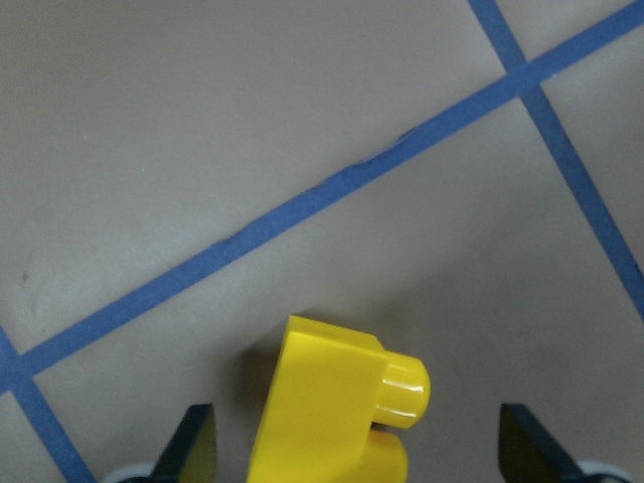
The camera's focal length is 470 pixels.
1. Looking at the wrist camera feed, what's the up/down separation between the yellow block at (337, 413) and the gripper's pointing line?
Down 0.003 metres.
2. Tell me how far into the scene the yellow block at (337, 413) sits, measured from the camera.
Roughly 0.165 metres.
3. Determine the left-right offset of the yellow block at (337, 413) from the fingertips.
Left 0.008 metres.
